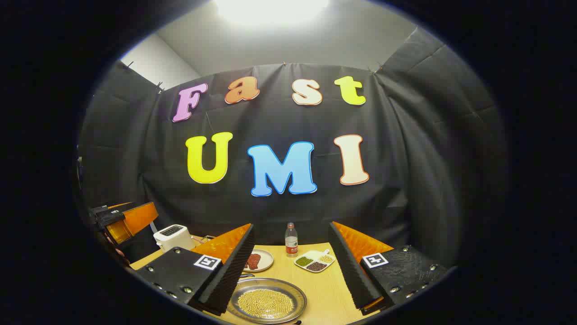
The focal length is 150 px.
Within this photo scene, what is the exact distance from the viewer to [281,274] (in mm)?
451

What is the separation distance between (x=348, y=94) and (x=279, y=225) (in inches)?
39.85

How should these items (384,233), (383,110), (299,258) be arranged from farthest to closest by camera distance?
(383,110), (384,233), (299,258)

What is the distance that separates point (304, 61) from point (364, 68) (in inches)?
26.46

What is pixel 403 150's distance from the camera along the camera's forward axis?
707 mm

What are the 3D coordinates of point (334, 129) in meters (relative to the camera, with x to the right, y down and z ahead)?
(0.258, -0.236, 0.767)

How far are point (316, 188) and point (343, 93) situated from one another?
701mm

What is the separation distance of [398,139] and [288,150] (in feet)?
2.320

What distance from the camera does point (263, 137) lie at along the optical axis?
783 millimetres

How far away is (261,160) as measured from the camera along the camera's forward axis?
2.512ft

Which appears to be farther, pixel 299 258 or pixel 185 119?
pixel 185 119

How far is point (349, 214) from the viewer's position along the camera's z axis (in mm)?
712

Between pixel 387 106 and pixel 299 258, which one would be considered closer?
pixel 299 258

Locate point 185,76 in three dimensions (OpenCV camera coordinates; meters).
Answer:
(-1.084, -1.066, 0.918)

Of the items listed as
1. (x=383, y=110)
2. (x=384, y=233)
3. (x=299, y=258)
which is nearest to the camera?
(x=299, y=258)

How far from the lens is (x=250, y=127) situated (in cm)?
78.9

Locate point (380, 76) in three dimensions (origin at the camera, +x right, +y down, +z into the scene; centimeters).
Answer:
(74.2, -82.3, 78.4)

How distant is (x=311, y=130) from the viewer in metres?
0.773

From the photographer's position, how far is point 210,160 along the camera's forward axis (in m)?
0.760

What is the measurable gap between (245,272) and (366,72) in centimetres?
165.3

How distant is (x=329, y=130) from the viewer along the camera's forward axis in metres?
0.768

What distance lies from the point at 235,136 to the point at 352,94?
81.1 centimetres
